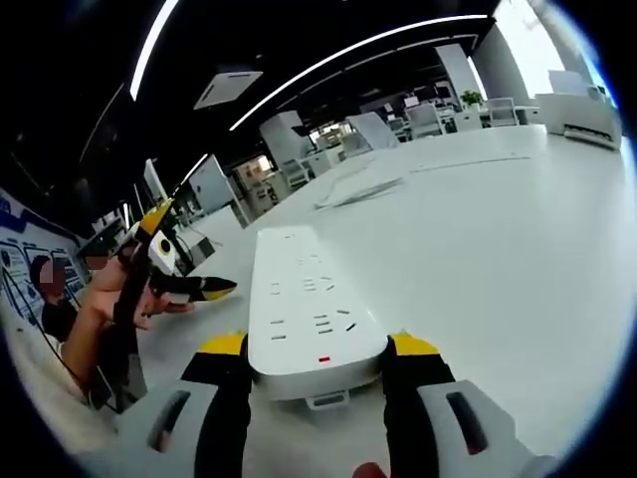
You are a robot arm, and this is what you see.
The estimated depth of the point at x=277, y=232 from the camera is 242 millimetres.
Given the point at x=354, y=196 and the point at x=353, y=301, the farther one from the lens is the point at x=354, y=196.
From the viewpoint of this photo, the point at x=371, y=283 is 180 millimetres away.
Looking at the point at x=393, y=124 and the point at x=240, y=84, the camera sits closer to the point at x=240, y=84.
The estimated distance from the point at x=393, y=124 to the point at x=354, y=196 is 5251 millimetres.
